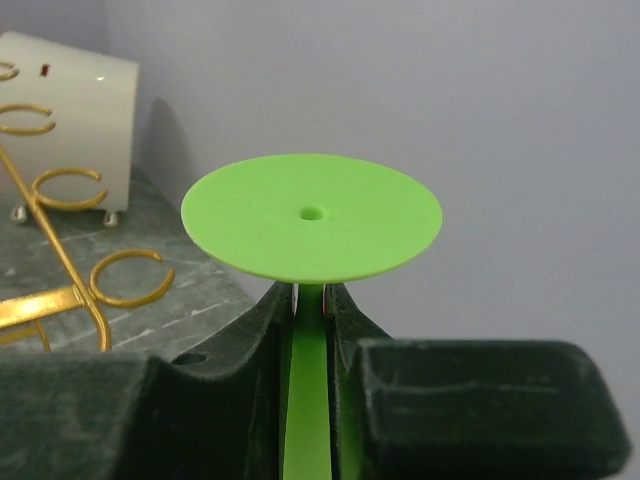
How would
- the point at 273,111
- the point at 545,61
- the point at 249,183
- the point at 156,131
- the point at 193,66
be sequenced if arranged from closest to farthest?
the point at 249,183 < the point at 545,61 < the point at 273,111 < the point at 193,66 < the point at 156,131

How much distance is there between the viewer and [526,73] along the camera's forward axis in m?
0.301

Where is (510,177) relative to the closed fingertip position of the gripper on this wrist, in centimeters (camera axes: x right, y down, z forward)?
(15.6, -6.7, 17.7)

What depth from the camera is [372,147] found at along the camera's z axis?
41.5 cm

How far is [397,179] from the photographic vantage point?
12.9 cm

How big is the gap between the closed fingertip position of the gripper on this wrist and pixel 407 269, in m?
0.287

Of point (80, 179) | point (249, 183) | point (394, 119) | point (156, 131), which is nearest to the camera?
point (249, 183)

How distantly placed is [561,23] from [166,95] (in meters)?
0.609

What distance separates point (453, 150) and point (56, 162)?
51.7 centimetres

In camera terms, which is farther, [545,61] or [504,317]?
[504,317]

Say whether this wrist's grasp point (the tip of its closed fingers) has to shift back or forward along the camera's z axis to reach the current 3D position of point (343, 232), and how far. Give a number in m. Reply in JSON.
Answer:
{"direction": "back", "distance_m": 0.044}

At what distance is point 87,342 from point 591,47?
1.948ft

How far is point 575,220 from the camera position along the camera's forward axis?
11.85 inches

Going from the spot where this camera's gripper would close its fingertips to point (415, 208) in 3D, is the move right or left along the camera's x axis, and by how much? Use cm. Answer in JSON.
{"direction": "right", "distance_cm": 2.9}

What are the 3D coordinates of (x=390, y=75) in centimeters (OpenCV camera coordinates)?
(6.1, -15.7, 38.0)

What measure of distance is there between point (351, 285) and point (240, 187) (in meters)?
0.376

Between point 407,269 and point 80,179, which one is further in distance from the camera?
point 80,179

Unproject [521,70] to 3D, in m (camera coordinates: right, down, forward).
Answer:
(0.151, -0.129, 0.302)

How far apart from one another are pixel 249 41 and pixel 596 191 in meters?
0.430

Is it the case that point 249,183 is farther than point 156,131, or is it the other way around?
point 156,131

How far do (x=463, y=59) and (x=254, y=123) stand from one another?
0.299m

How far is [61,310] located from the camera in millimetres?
151

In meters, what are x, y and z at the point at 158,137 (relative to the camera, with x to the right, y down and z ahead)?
(-0.317, -0.187, 0.734)

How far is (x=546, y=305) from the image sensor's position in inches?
13.03

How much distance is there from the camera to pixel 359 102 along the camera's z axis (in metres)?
0.412

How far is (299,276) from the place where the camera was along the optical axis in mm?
89

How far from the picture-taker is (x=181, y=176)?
2.329ft
